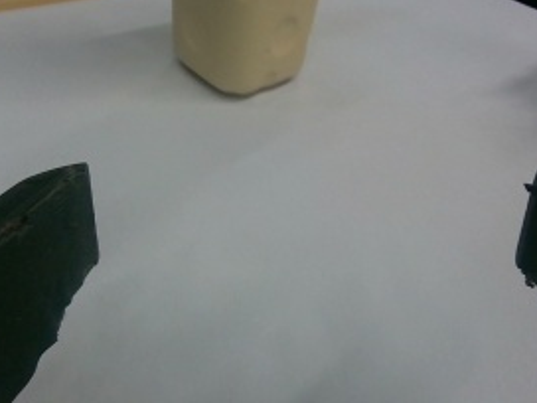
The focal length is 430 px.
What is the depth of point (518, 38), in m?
0.482
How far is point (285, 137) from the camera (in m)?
0.290
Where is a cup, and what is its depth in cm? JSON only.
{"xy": [251, 2], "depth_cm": 26.1}
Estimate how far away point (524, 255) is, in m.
0.086
